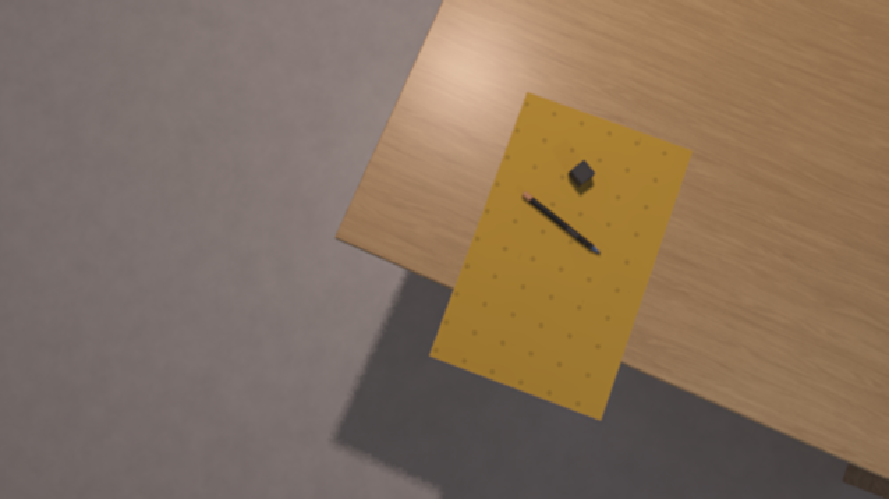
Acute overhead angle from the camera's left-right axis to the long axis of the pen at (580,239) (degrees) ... 39°
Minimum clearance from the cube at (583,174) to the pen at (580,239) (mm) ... 56 mm
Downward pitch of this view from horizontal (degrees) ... 83°
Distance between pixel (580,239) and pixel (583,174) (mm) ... 97 mm
